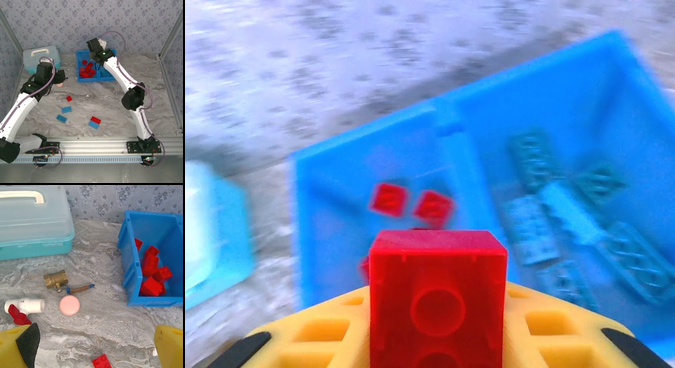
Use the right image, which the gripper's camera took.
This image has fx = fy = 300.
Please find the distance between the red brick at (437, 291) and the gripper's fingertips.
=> 31 millimetres.
